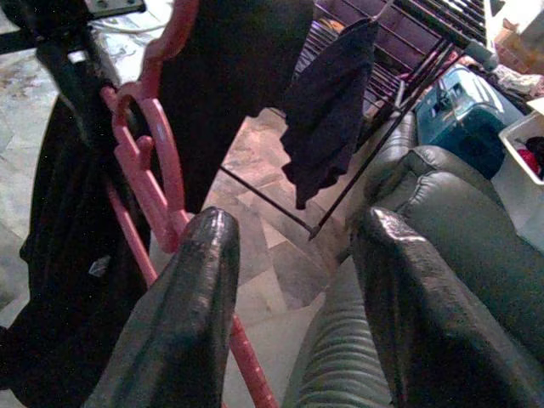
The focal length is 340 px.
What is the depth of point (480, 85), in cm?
116.4
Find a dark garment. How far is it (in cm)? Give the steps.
Pixel: (324, 101)
Edges: (306, 200), (335, 41)
Apparent size = √((335 - 306)² + (200 - 41)²) = 162 px
Real size ≈ 29.6 cm
Distance from the camera = focal length · real size / apparent size = 340 · 29.6 / 162 = 62.1 cm
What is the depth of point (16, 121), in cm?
103.8
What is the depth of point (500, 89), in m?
1.31
